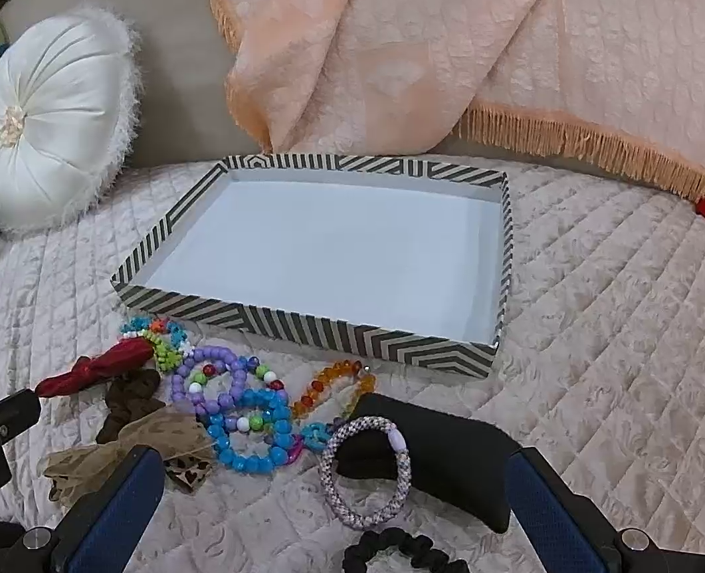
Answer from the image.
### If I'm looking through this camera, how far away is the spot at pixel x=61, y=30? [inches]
Approximately 16.4 in.

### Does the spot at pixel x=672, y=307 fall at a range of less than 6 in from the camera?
Nope.

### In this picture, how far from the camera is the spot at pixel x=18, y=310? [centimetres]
Approximately 37.6 cm.

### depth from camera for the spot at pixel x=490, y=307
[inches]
Approximately 12.0 in.

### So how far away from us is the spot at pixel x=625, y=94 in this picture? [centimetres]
Approximately 37.3 cm.

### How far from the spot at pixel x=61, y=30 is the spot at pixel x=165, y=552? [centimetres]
Approximately 68.9 cm.

